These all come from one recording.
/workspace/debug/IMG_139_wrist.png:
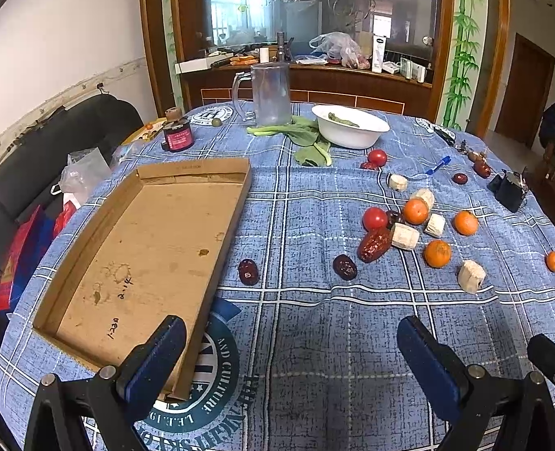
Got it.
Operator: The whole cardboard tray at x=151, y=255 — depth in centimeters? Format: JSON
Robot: {"answer_cm": 27}
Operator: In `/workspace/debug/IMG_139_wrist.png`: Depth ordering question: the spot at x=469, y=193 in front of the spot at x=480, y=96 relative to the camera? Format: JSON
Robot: {"answer": true}
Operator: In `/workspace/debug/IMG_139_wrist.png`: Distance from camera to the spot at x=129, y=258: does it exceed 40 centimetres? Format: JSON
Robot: {"answer": false}
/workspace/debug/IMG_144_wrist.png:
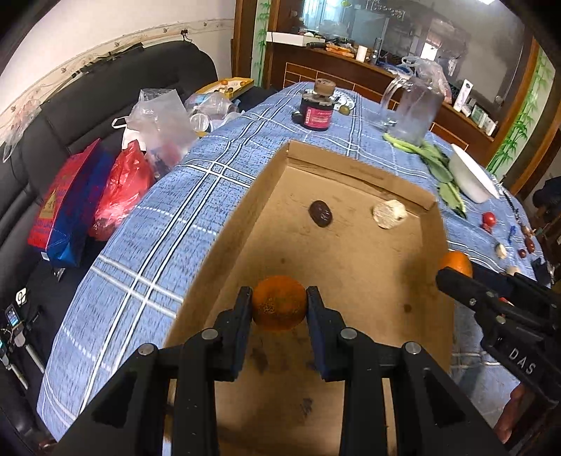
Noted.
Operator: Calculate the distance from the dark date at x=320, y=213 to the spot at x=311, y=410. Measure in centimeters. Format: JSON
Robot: {"answer_cm": 17}
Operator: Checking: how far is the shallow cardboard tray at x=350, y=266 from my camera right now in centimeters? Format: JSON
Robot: {"answer_cm": 19}
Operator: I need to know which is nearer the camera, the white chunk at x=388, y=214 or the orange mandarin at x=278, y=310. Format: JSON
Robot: {"answer": "orange mandarin"}
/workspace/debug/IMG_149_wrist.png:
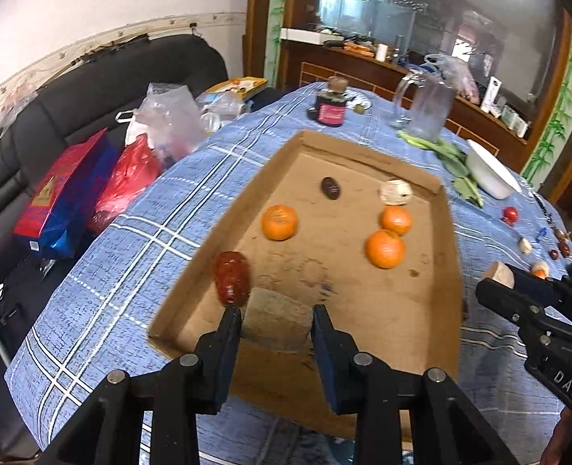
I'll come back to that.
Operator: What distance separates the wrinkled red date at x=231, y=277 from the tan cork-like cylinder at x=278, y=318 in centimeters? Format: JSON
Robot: {"answer_cm": 8}
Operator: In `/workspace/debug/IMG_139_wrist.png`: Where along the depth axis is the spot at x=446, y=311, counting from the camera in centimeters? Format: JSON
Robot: {"answer_cm": 20}
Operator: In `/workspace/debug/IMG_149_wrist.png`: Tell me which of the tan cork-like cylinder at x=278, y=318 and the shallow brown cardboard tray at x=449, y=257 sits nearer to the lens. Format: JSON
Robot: {"answer": "tan cork-like cylinder"}
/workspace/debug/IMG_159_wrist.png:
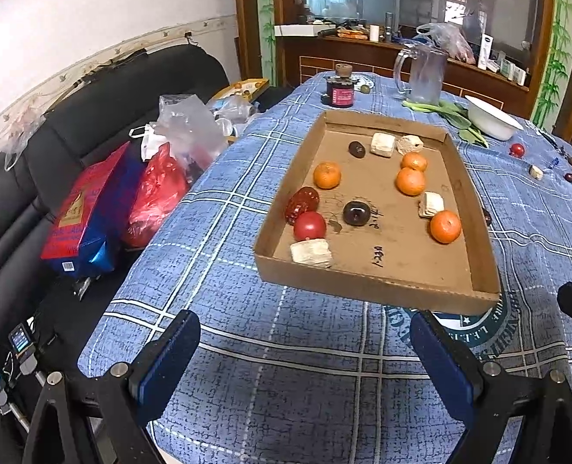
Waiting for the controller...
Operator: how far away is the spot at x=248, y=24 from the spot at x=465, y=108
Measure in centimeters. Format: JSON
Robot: {"answer_cm": 126}
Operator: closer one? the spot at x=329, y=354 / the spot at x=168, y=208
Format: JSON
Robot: {"answer": "spot at x=329, y=354"}
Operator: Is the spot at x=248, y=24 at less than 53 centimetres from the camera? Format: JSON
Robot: {"answer": false}
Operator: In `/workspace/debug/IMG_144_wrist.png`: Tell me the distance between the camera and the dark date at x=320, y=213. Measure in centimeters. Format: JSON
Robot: {"answer_cm": 20}
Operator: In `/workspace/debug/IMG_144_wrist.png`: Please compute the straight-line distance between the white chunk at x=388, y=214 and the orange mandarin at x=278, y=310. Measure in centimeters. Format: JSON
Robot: {"answer_cm": 17}
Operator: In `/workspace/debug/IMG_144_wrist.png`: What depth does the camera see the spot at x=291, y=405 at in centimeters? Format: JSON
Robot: {"answer_cm": 12}
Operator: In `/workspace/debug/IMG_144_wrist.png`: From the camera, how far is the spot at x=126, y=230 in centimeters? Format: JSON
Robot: {"answer_cm": 18}
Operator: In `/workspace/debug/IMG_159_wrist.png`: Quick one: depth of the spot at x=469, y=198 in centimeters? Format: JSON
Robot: {"answer_cm": 25}
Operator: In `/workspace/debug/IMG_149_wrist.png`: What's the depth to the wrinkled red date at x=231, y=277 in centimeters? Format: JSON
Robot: {"answer_cm": 17}
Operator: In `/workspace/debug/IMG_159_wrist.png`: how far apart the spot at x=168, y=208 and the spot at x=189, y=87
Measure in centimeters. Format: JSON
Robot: {"answer_cm": 75}
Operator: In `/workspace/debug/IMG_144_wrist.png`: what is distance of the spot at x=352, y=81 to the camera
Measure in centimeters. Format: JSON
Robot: {"answer_cm": 74}
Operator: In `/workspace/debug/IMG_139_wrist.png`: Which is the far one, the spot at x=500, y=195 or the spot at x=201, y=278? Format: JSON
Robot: {"answer": "spot at x=500, y=195"}
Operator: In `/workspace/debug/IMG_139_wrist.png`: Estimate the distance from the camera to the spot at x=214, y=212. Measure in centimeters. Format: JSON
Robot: {"answer_cm": 32}
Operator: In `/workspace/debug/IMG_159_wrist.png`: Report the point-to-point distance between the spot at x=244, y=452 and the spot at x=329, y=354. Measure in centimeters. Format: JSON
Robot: {"answer_cm": 9}
